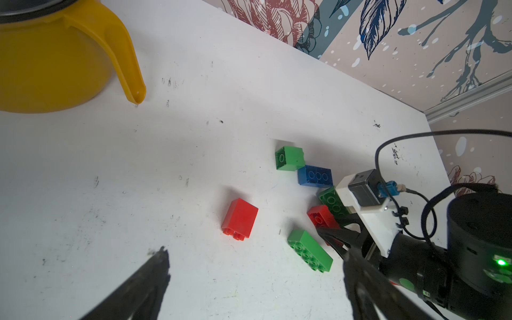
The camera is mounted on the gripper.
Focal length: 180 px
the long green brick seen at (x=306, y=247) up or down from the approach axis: Down.
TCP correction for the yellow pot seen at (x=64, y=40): Left: 16.0 cm and up: 10.1 cm.
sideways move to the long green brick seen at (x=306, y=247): Right: 7.5 cm.
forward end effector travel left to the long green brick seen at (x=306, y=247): 11.4 cm.
